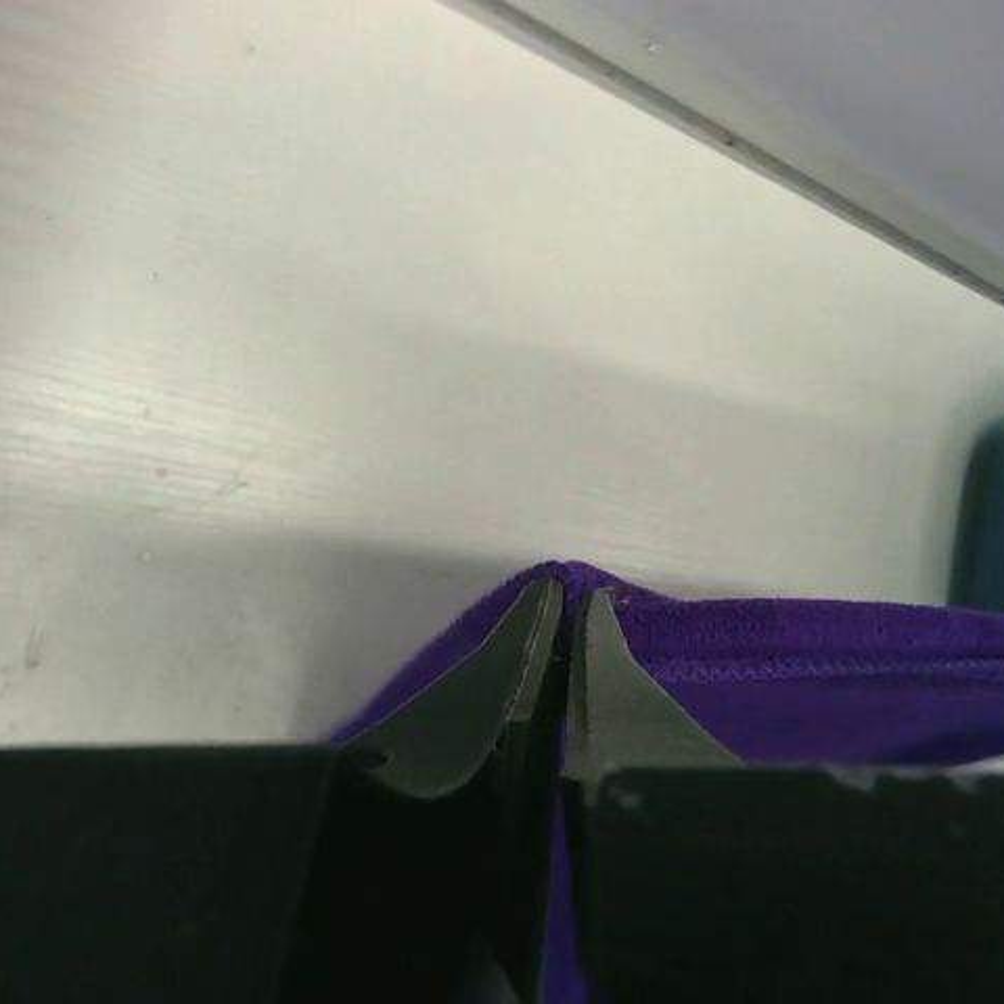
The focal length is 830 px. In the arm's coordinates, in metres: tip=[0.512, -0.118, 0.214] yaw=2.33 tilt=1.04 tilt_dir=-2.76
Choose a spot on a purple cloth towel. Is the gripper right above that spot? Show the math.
Purple cloth towel: at (977, 680)
Spot straight below the gripper: (316, 573)
Error right in the image ≈ 0.145 m
Error up in the image ≈ -0.027 m
Image right, in the arm's axes = (cos(yaw), sin(yaw)) = (cos(2.33), sin(2.33)) = (-0.688, 0.725)
Image up, in the arm's axes = (-sin(yaw), cos(yaw)) = (-0.725, -0.688)
Move = error right * image right + error up * image up = 0.145 * (-0.688, 0.725) + (-0.027) * (-0.725, -0.688) = (-0.080, 0.124) m
Goal = tip + move = (0.512, -0.118) + (-0.080, 0.124) = (0.432, 0.006) m
Length of the move = sqrt((-0.080)^2 + 0.124^2) = 0.148 m
Lined up (within 0.02 m)? 0.148 >= 0.02, so no
